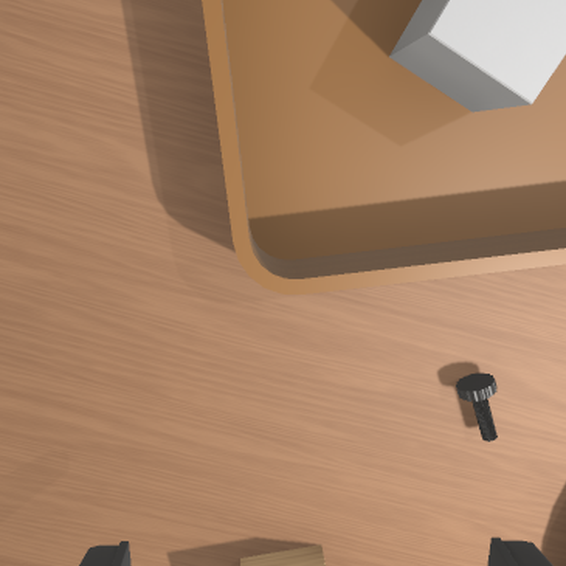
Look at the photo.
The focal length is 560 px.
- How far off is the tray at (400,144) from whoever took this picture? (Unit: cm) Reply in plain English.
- The depth is 26.8 centimetres.
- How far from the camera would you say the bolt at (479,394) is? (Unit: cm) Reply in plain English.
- The bolt at (479,394) sits about 28.3 centimetres away.
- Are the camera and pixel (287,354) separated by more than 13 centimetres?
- yes
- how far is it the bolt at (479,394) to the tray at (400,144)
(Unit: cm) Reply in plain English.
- The distance is about 12.8 centimetres.
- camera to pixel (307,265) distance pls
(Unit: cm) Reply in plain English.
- It's about 26.1 centimetres away.
